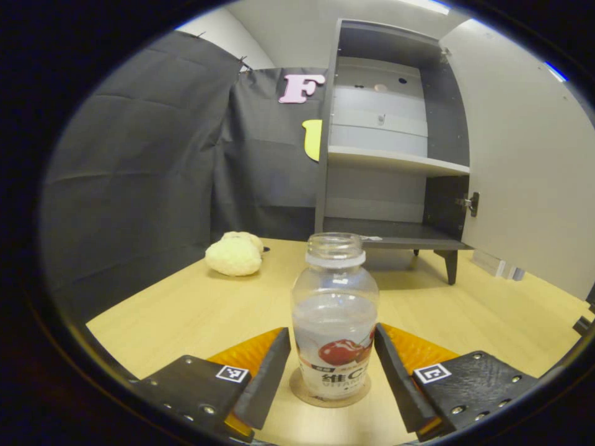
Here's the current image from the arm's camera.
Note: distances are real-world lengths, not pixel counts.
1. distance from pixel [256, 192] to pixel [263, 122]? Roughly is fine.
About 15 inches.
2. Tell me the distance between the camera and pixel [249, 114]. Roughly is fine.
About 32 inches.
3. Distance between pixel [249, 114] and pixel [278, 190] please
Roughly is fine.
About 18 inches.
